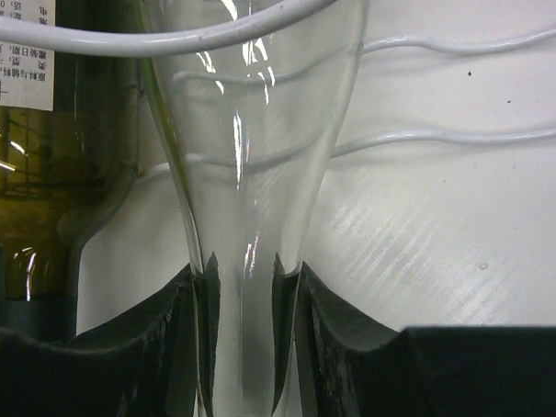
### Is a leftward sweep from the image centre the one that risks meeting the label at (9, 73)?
yes

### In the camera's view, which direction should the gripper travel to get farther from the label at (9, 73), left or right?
right

